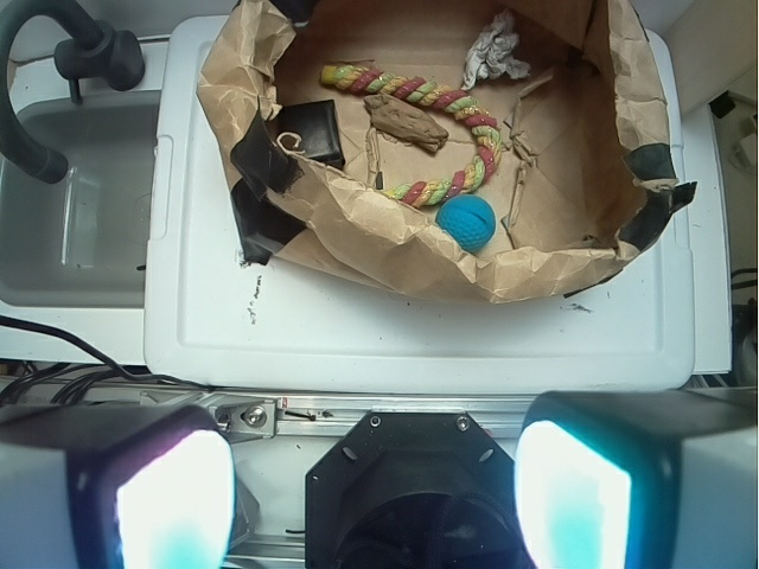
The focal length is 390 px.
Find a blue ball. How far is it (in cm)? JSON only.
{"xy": [466, 222], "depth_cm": 26.0}
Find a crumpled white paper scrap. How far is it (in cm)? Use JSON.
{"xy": [493, 50], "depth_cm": 26.7}
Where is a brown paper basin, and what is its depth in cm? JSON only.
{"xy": [355, 225], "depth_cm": 17.4}
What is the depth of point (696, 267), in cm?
27.7
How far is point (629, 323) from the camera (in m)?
0.28
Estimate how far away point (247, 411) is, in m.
0.28
